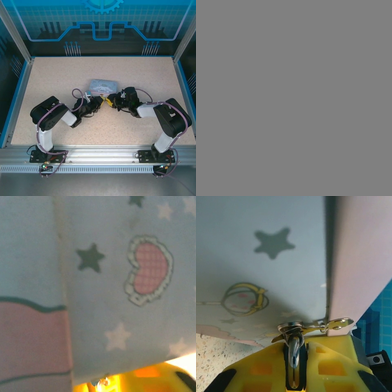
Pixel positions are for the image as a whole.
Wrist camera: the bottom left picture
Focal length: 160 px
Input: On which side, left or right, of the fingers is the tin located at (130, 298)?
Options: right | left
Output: right
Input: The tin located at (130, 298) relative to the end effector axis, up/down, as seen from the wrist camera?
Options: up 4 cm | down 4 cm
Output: up 4 cm
